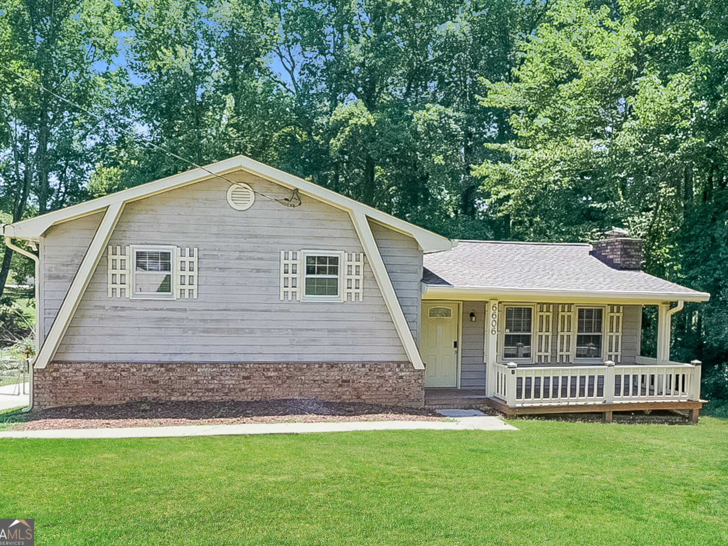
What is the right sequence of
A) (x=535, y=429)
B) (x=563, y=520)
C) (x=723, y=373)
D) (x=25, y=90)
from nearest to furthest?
(x=563, y=520) → (x=535, y=429) → (x=723, y=373) → (x=25, y=90)

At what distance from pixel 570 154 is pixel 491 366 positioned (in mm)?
11752

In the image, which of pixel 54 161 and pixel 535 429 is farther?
pixel 54 161

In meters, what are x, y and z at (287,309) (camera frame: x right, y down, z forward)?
(-1.51, 0.72, 11.53)

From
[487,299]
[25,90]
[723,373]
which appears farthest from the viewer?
[25,90]

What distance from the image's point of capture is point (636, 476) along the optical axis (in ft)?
23.8

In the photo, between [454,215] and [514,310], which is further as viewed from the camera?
[454,215]

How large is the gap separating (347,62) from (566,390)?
75.3 feet

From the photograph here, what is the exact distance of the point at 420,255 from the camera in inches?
475

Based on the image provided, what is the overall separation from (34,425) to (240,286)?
4162 millimetres

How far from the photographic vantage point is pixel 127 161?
28546 mm

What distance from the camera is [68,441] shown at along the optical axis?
8428 millimetres

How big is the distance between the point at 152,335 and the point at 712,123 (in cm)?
1599

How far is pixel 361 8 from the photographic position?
105 ft

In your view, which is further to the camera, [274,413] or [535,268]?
[535,268]

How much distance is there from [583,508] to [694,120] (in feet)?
49.1

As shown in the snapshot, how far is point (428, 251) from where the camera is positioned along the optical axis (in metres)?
11.9

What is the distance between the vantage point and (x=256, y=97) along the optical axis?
2842cm

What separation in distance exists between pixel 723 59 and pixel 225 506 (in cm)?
1743

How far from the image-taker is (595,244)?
1596 cm

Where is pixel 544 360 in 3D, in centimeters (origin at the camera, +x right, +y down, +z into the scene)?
(425, 205, 1372)

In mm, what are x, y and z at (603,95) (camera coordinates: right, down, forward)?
(9159, -6774, 22319)

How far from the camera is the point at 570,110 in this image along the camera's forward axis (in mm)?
22877
